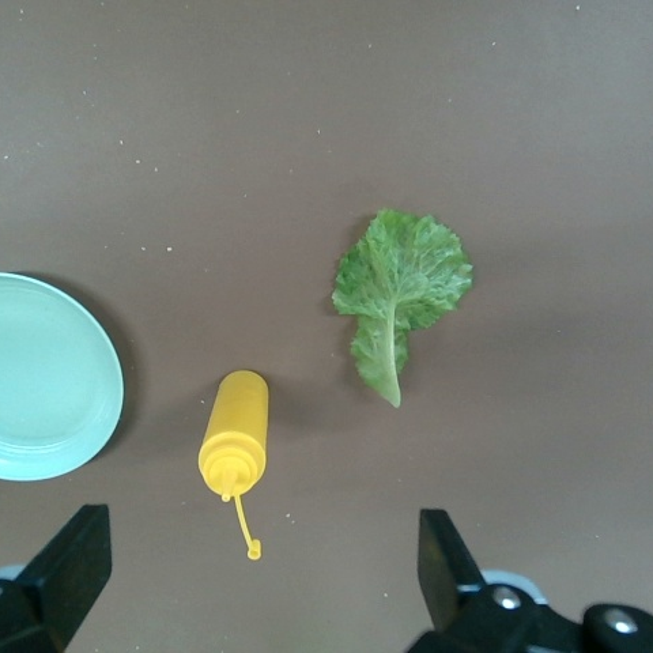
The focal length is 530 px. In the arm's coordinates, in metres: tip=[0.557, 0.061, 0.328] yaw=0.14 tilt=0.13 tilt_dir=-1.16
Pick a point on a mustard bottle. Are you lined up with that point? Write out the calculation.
Mustard bottle: pixel (233, 456)
Going straight down, the gripper lands at: (275, 307)
Gap right in the image ≈ -0.029 m
Gap up in the image ≈ -0.072 m
Image right, in the arm's axes = (cos(yaw), sin(yaw)) = (cos(0.14), sin(0.14)) = (0.990, 0.140)
Image up, in the arm's axes = (-sin(yaw), cos(yaw)) = (-0.140, 0.990)
Move = gap right · image right + gap up · image up = -0.029 · (0.990, 0.140) + (-0.072) · (-0.140, 0.990) = (-0.019, -0.075) m
Goal = tip + move = (0.557, 0.061) + (-0.019, -0.075) = (0.538, -0.014) m
Distance to move = √((-0.019)² + (-0.075)²) = 0.077 m
Lined up (within 0.02 m)? 0.077 ≥ 0.02, so no
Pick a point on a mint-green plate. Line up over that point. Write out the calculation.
Mint-green plate: pixel (8, 373)
Going straight down, the gripper lands at: (275, 307)
Gap right in the image ≈ -0.248 m
Gap up in the image ≈ -0.056 m
Image right, in the arm's axes = (cos(yaw), sin(yaw)) = (cos(0.14), sin(0.14)) = (0.990, 0.140)
Image up, in the arm's axes = (-sin(yaw), cos(yaw)) = (-0.140, 0.990)
Move = gap right · image right + gap up · image up = -0.248 · (0.990, 0.140) + (-0.056) · (-0.140, 0.990) = (-0.238, -0.090) m
Goal = tip + move = (0.557, 0.061) + (-0.238, -0.090) = (0.319, -0.029) m
Distance to move = √((-0.238)² + (-0.090)²) = 0.254 m
Lined up before the move (within 0.02 m)? 0.254 ≥ 0.02, so no
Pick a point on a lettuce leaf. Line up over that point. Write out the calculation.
Lettuce leaf: pixel (404, 275)
Going straight down, the gripper lands at: (275, 307)
Gap right in the image ≈ 0.114 m
Gap up in the image ≈ 0.029 m
Image right, in the arm's axes = (cos(yaw), sin(yaw)) = (cos(0.14), sin(0.14)) = (0.990, 0.140)
Image up, in the arm's axes = (-sin(yaw), cos(yaw)) = (-0.140, 0.990)
Move = gap right · image right + gap up · image up = 0.114 · (0.990, 0.140) + 0.029 · (-0.140, 0.990) = (0.109, 0.045) m
Goal = tip + move = (0.557, 0.061) + (0.109, 0.045) = (0.666, 0.106) m
Distance to move = √(0.109² + 0.045²) = 0.118 m
Lined up before the move (within 0.02 m)? 0.118 ≥ 0.02, so no
